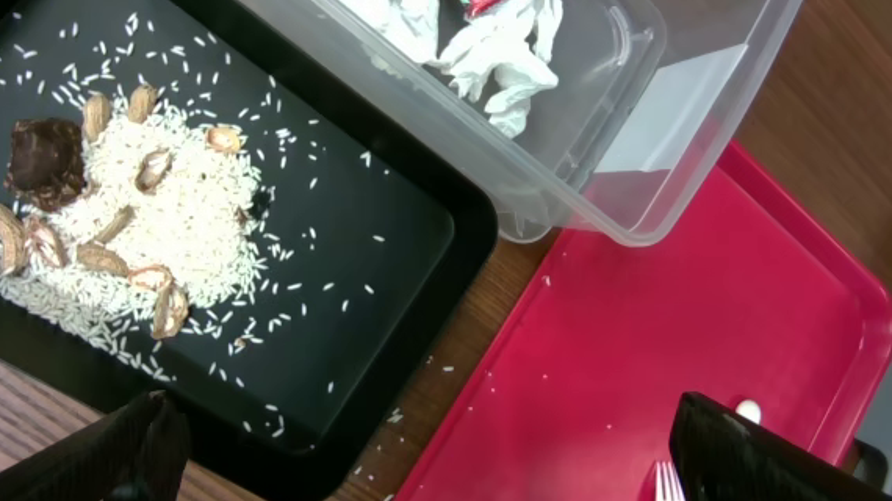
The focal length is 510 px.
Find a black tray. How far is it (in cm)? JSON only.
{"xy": [395, 196], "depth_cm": 29.6}
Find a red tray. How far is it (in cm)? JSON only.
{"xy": [736, 313], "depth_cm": 36.8}
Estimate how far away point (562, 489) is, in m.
0.329
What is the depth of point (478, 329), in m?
0.315
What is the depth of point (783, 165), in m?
0.383
